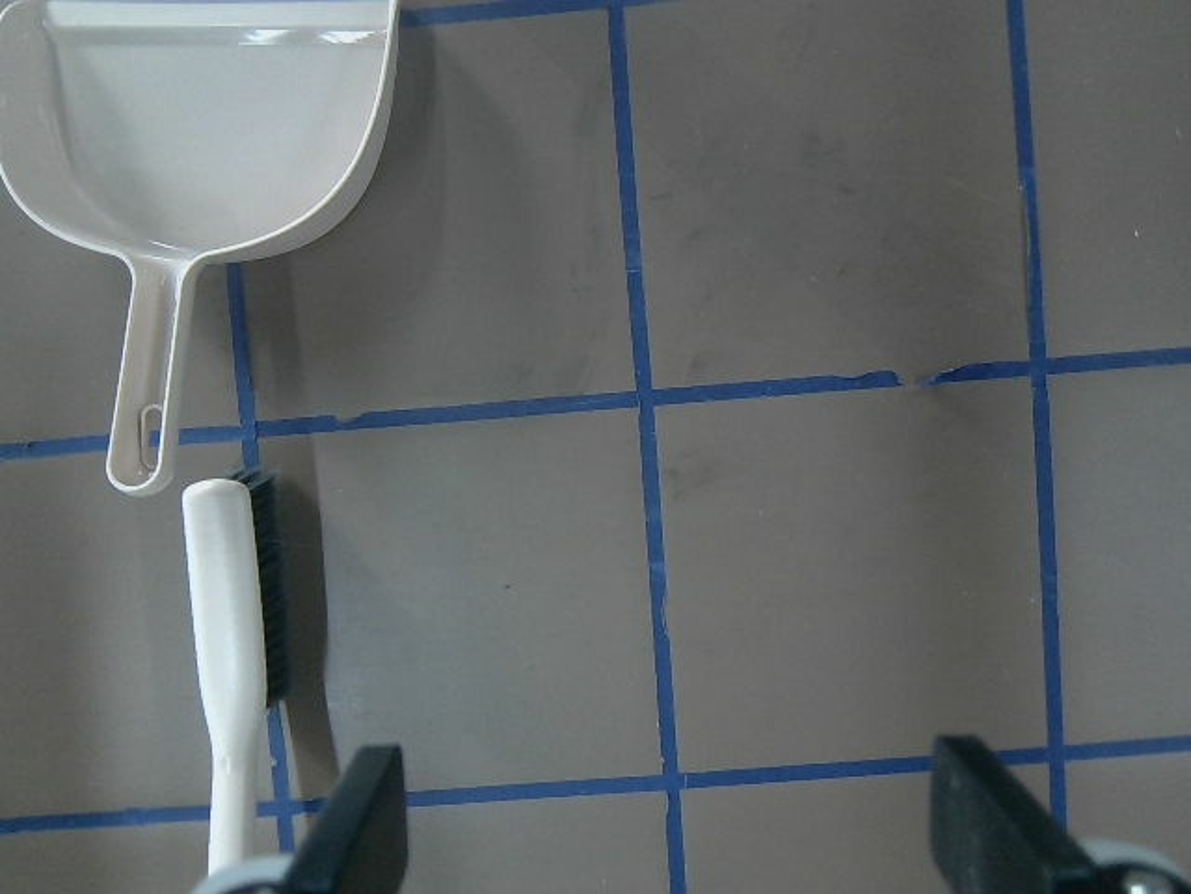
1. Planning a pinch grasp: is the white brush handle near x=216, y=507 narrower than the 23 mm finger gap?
No
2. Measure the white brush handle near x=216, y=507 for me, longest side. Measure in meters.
0.208 m
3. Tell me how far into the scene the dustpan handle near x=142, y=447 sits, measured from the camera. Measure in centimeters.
46.0 cm
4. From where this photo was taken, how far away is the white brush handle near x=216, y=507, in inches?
18.7 in
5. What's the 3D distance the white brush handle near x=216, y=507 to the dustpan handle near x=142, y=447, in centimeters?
4.9 cm
